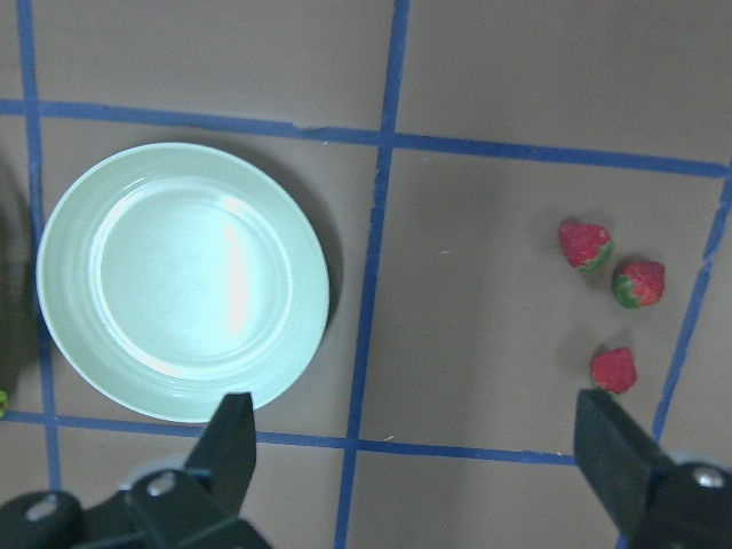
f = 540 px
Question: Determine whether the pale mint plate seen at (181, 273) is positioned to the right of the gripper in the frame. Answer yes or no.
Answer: no

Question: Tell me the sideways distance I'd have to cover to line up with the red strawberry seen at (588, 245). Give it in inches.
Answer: About 4.8 in to the right.

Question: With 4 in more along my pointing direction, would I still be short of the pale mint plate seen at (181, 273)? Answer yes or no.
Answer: yes

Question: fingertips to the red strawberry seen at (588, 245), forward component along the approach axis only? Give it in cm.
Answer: About 20.1 cm along the axis.

